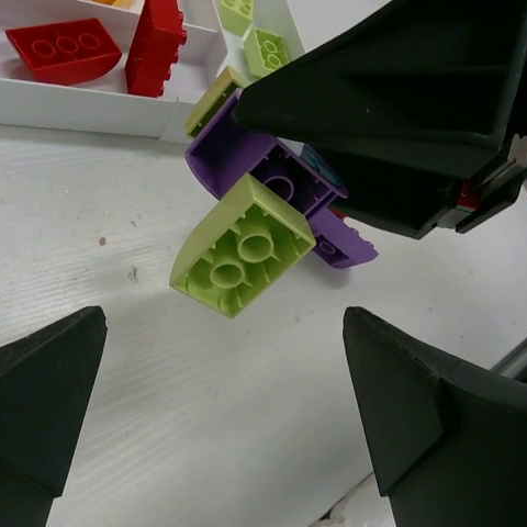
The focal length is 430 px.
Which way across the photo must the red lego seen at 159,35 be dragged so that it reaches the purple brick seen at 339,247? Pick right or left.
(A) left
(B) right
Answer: B
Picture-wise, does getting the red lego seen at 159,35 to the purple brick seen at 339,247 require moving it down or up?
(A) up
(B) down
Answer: B
